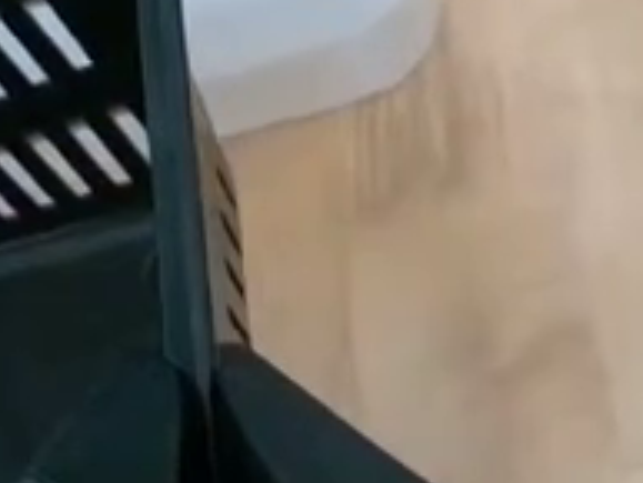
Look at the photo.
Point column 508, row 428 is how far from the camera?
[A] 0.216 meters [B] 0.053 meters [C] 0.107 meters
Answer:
A
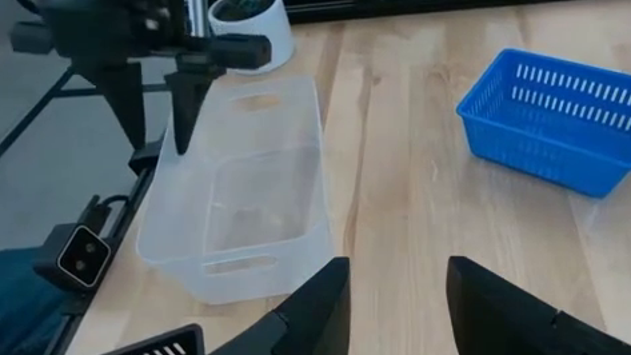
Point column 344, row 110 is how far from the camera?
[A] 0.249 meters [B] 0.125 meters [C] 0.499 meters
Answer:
C
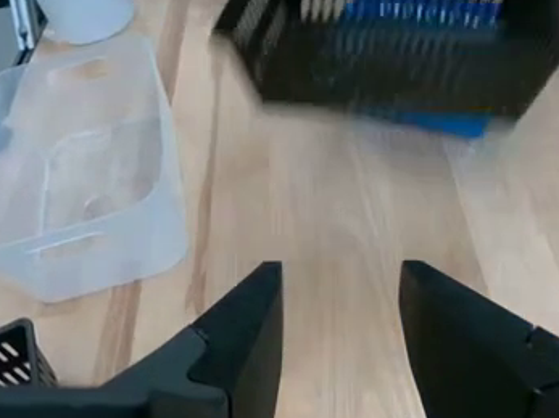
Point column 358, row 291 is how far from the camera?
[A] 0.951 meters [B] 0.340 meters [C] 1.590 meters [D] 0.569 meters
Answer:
B
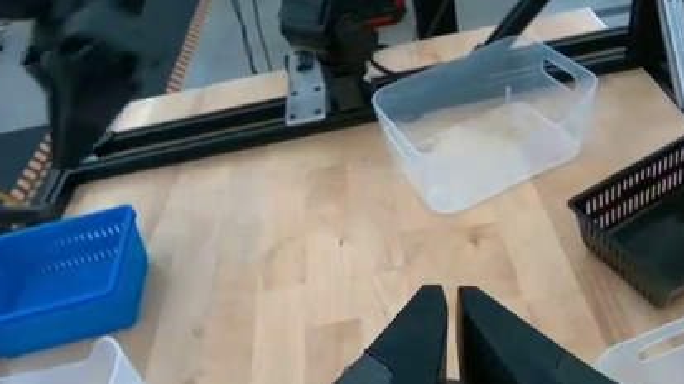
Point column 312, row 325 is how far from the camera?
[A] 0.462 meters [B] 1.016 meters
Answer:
A
